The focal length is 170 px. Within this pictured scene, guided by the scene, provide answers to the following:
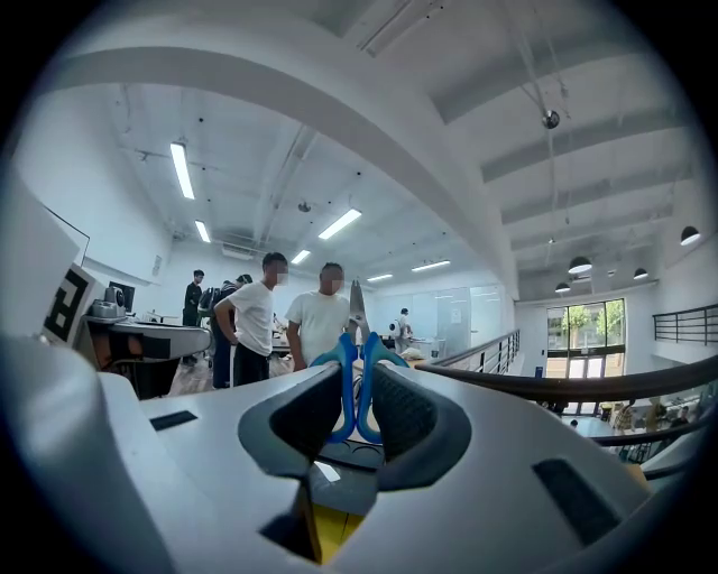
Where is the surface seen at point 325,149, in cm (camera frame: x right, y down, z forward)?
(-51.4, -209.0, 219.2)

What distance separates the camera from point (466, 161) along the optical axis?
211.4 cm

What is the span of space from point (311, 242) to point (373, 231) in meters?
2.093

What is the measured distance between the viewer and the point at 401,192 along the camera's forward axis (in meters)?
3.031

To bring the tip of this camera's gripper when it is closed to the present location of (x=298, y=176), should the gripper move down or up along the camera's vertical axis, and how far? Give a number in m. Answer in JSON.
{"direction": "up", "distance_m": 2.037}

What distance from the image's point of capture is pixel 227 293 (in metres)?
1.990

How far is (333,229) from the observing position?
9.830ft

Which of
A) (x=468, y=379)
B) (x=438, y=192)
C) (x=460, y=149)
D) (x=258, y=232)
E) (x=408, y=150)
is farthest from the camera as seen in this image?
(x=258, y=232)

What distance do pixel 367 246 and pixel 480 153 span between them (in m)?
3.927

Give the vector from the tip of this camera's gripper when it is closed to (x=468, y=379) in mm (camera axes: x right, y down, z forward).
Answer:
(473, 353, 487)

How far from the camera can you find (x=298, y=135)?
167.0 cm

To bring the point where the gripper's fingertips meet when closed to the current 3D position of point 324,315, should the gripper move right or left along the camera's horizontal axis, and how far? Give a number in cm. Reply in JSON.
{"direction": "left", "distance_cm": 25.4}

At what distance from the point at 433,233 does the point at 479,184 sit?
1999 mm

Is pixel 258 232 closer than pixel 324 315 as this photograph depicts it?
No

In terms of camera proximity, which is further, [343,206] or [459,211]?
[343,206]

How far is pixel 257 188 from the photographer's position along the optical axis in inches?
108.27

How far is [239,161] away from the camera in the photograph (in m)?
2.077

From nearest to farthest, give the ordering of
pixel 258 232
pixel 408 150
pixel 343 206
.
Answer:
pixel 408 150 < pixel 343 206 < pixel 258 232

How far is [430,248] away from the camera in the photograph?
5109mm

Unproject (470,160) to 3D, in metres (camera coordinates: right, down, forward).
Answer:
(1.801, -2.001, 2.082)

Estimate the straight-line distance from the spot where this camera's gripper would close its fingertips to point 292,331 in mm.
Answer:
1263

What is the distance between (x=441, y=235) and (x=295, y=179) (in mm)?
3902

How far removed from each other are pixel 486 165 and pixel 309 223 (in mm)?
4103

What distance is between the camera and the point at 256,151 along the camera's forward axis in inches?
76.84

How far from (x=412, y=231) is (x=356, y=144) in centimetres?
388.8

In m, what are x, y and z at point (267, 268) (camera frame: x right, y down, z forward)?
(-0.724, -0.126, 1.242)

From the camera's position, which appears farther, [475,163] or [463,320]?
[463,320]
